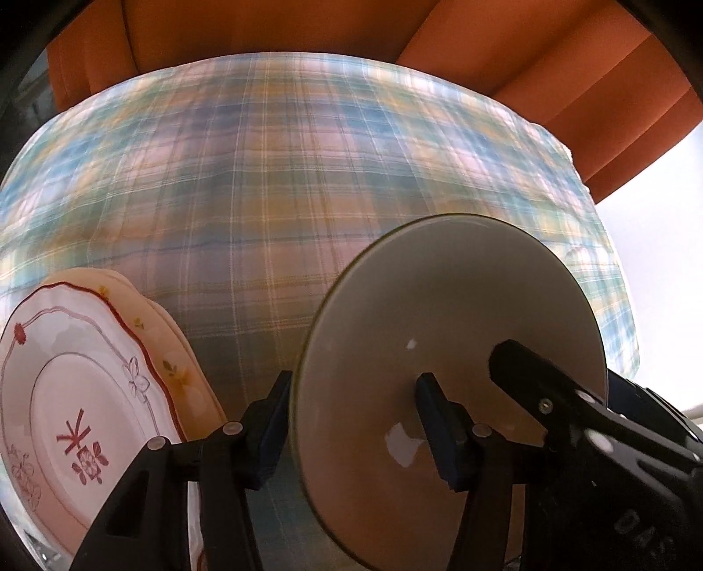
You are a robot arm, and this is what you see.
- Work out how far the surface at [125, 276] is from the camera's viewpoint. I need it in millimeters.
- approx. 131 mm
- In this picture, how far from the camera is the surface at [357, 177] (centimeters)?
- approx. 20.9 cm
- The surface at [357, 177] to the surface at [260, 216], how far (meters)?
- approx. 0.089 m
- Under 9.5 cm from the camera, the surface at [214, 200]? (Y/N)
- N
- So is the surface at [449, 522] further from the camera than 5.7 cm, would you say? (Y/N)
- Y
